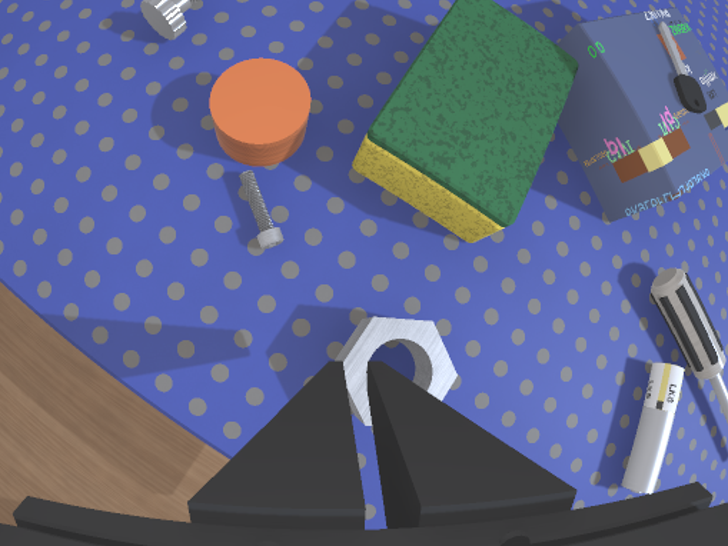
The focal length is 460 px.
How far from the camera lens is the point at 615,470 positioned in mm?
196

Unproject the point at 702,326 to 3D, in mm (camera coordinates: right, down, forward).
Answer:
(176, 25, 193)

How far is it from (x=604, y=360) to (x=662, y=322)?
0.162 feet

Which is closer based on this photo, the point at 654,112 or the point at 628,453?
the point at 654,112

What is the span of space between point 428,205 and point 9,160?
0.18 meters

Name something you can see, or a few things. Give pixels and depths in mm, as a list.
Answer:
- box [644,112]: 168 mm
- sponge [469,119]: 162 mm
- bolt [261,212]: 171 mm
- cylinder [261,110]: 161 mm
- nut [422,352]: 167 mm
- key [682,80]: 174 mm

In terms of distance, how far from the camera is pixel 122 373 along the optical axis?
158 millimetres

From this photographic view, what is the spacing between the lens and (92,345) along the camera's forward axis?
15.7 centimetres

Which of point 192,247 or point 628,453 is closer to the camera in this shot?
point 192,247

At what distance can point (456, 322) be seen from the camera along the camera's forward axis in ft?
0.62

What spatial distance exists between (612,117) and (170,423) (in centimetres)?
79.1

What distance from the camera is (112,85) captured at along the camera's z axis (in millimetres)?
173

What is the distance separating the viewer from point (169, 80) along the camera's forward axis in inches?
7.01

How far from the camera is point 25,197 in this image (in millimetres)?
158

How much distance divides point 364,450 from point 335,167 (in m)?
0.12

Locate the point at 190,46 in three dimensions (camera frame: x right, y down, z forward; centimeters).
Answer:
(-7.7, -10.4, 18.2)

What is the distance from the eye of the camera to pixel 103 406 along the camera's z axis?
0.71m
